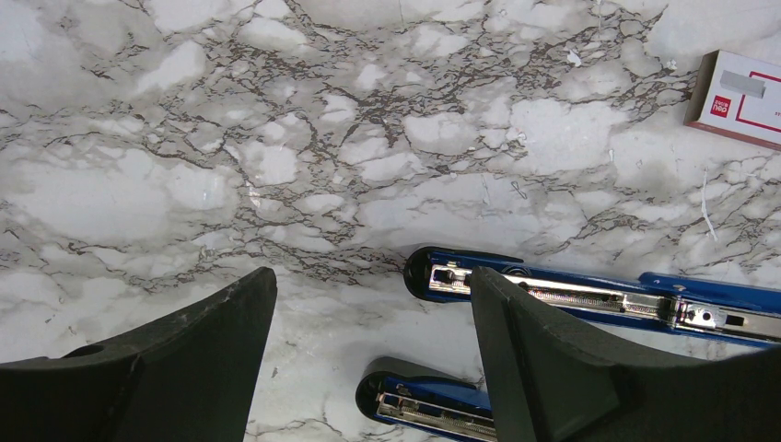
**Is the box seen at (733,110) to the gripper's left or to its right? Answer in JSON.**
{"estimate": "right"}

**Would the box remain out ahead of the end effector after it moves 40 millimetres forward? Answer in JSON.**
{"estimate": true}

